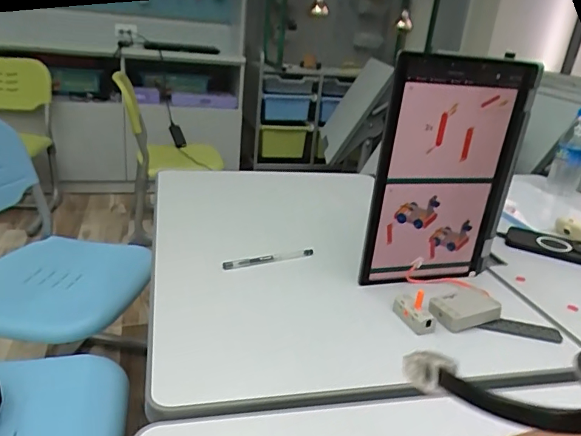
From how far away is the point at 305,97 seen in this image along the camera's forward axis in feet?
6.190

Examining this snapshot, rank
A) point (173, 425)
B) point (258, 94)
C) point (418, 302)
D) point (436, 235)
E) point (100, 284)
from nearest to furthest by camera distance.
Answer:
point (173, 425) → point (418, 302) → point (436, 235) → point (100, 284) → point (258, 94)

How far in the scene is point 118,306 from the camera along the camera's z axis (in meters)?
1.050

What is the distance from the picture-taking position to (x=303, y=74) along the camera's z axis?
1.754 m

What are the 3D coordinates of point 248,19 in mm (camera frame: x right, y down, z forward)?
(-124, -587, 1407)

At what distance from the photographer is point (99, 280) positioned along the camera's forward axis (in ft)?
3.657

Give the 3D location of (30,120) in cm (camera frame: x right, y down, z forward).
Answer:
(-108.5, -40.6, 198.1)

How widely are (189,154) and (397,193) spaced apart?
1.619 metres

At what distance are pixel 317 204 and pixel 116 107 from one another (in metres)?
1.208

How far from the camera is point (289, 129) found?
210.4 cm

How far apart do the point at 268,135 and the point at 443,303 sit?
1.643 m

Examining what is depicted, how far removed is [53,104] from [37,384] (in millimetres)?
1650

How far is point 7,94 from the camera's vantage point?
194.8 cm

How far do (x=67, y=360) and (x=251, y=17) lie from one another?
40.89 inches

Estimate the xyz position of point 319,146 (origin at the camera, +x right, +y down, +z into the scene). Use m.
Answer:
(0.127, -0.321, 2.118)

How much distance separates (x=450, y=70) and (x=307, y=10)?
1081mm

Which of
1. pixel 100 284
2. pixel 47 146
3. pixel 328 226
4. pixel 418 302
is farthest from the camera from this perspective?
pixel 47 146

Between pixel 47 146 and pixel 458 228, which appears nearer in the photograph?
pixel 458 228

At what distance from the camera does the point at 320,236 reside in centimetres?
126.6

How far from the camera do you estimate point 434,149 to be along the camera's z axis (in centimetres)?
55.6

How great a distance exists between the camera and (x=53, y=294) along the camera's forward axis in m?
1.089

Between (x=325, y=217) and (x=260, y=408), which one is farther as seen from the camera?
(x=325, y=217)

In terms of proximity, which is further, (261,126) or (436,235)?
(261,126)
